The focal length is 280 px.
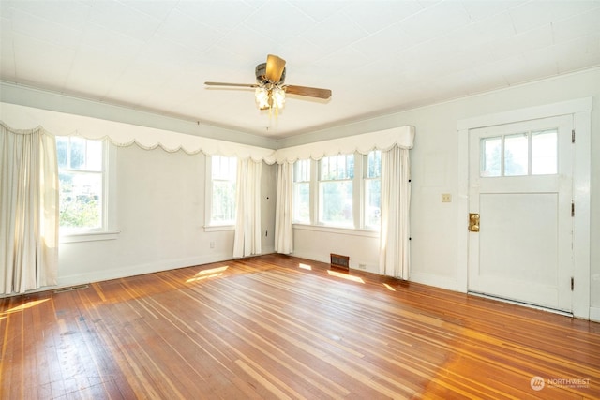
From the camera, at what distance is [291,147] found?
20.1 ft

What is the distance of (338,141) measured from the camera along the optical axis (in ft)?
17.0

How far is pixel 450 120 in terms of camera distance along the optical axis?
3961 millimetres

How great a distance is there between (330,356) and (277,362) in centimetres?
43

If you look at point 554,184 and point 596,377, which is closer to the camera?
point 596,377

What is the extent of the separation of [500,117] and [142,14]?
3.97 meters

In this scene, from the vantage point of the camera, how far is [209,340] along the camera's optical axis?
2.52m

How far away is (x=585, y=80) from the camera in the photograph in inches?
119

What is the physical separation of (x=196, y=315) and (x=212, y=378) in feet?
3.92

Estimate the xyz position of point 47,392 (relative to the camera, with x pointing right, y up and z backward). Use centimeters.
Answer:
(-164, -125, -183)

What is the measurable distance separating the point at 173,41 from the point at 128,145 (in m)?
2.52

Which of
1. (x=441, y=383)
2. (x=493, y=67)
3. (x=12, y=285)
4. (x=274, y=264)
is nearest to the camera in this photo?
(x=441, y=383)

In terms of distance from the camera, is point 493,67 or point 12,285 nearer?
point 493,67

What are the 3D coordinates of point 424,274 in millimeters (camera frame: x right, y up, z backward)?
(1851, -1118, -4203)

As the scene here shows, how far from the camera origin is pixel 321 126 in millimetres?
5492

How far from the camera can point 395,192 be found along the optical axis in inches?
174

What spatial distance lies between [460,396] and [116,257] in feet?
15.3

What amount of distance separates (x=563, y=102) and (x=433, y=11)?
7.25 ft

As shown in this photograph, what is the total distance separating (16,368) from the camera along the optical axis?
207cm

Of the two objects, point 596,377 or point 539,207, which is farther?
point 539,207

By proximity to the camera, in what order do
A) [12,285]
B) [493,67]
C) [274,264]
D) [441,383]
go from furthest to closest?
[274,264]
[12,285]
[493,67]
[441,383]

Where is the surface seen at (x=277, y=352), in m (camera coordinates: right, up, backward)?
(-0.19, -1.26, -2.32)

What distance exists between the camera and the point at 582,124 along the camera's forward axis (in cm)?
303
